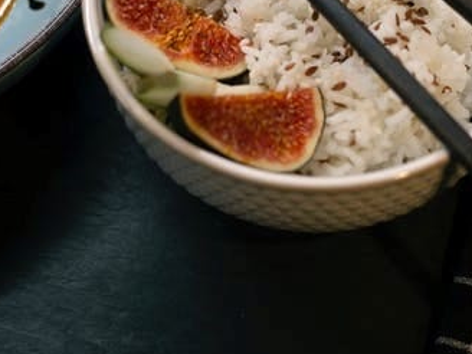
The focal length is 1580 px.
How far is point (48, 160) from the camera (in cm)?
50.0
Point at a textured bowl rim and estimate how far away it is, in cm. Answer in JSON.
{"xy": [268, 176], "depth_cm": 41.3}
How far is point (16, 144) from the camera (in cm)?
50.3
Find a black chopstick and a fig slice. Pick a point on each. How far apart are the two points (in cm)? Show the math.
Black chopstick: at (361, 38), depth ≈ 41.9 cm
Fig slice: at (258, 125), depth ≈ 43.7 cm
Offset across the image ≈ 3.7 cm
Depth offset = 43.7 - 41.9 = 1.8 cm
Total distance = √(offset across the image² + depth offset²) = √(3.7² + 1.8²) = 4.1 cm
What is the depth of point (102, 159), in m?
0.50
